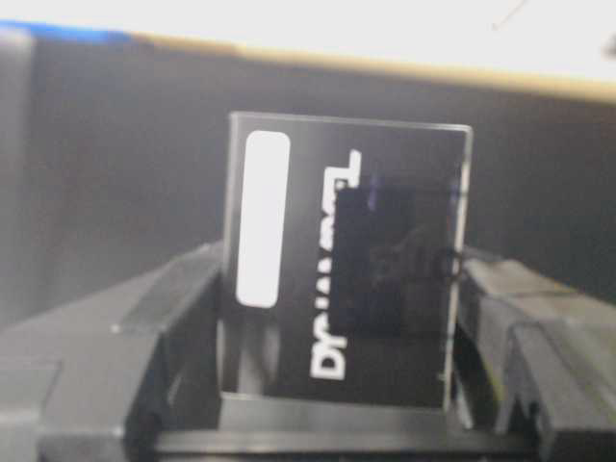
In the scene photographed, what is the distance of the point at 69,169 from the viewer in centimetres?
31.6

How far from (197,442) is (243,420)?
24.5cm

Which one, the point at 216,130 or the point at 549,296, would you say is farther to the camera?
the point at 216,130

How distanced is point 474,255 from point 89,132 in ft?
0.788

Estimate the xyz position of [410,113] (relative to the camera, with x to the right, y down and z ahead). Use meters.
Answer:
(0.057, -0.067, 0.333)

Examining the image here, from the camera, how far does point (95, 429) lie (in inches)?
3.11

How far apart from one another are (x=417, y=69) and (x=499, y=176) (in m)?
0.076

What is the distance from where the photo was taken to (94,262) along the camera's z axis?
0.316 meters

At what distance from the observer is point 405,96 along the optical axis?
32.6 cm

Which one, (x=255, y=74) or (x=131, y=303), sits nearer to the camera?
(x=131, y=303)

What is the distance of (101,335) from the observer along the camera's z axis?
89mm

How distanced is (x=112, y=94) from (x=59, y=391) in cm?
26.4

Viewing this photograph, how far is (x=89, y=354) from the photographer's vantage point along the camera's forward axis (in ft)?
0.272

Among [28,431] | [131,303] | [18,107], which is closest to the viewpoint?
[28,431]

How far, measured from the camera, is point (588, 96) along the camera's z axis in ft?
1.042

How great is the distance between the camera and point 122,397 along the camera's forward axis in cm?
7.9

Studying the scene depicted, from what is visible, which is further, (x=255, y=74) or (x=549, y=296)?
(x=255, y=74)

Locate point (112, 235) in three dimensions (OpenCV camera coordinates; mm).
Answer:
(-97, -2, 317)

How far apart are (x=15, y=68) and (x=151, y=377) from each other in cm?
28.1

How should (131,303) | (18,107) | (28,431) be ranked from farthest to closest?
(18,107) → (131,303) → (28,431)

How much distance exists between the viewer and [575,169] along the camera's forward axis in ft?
1.112

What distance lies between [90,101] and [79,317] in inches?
9.75

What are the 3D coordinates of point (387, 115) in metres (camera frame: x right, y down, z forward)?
(0.044, -0.066, 0.332)
